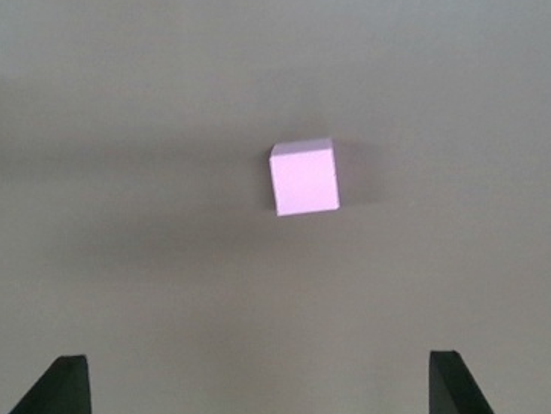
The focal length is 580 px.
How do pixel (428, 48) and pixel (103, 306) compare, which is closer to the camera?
pixel (428, 48)
